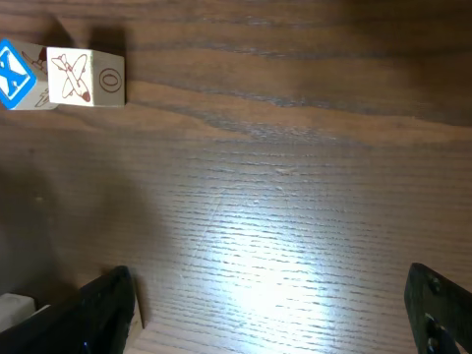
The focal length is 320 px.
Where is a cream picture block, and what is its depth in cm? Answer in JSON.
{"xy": [86, 70], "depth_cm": 17.0}
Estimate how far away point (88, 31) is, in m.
0.198
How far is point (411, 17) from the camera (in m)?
0.160
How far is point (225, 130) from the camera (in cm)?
19.3
